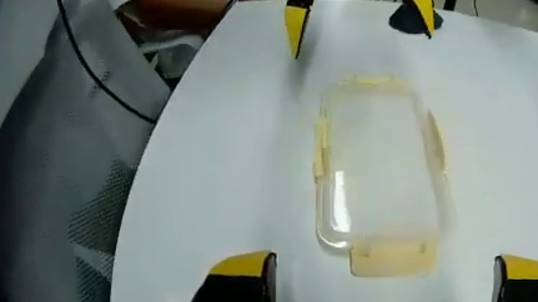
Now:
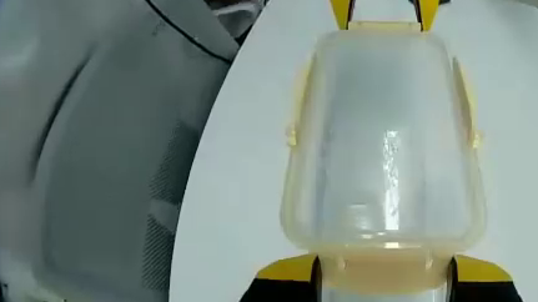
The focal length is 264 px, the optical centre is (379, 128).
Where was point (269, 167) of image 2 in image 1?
hidden
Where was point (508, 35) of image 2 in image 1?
[513, 66]
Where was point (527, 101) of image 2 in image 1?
out of view
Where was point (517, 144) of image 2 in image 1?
out of view
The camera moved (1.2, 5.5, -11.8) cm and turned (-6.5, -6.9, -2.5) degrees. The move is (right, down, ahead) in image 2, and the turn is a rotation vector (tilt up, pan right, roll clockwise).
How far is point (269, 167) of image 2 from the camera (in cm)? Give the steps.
In image 1: hidden, so can't triangulate
Estimated depth ≈ 27.7 cm
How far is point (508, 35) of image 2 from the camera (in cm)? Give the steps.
In image 1: (513, 66)
Lens distortion: too large to triangulate
Estimated depth ≈ 47.3 cm
